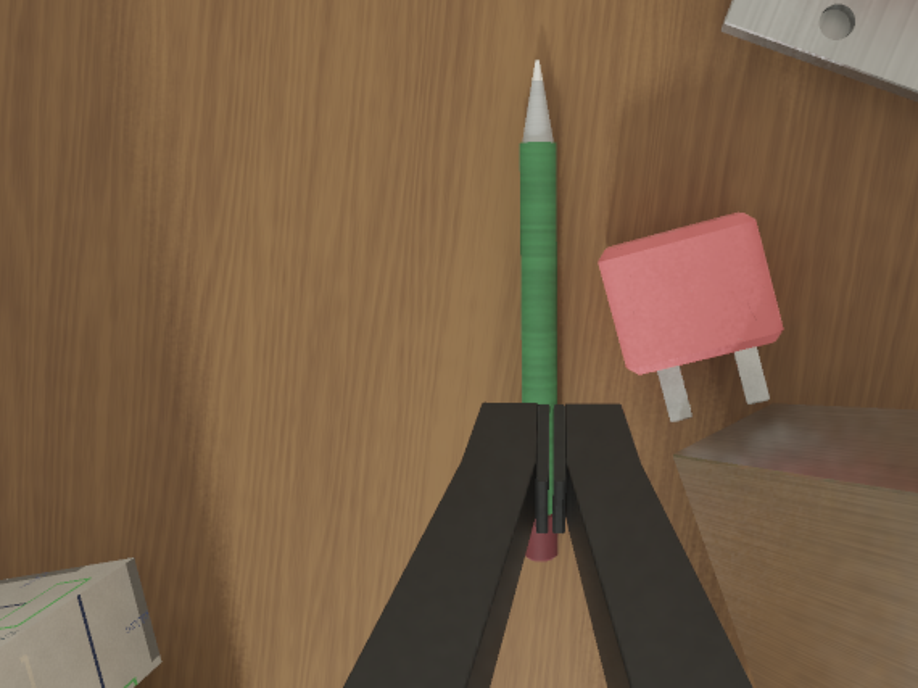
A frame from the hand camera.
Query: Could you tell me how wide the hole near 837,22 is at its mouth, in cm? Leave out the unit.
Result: 0.9
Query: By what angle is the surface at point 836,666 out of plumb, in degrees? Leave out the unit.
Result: 32
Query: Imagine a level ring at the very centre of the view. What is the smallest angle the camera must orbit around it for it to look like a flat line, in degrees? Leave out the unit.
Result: 74
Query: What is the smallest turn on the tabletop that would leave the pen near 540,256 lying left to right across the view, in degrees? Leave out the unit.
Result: 89
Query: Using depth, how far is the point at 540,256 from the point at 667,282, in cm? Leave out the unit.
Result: 3.9
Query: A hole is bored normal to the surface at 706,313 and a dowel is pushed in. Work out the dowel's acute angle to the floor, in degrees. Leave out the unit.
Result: 90
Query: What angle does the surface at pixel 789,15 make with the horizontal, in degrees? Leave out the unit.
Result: 0
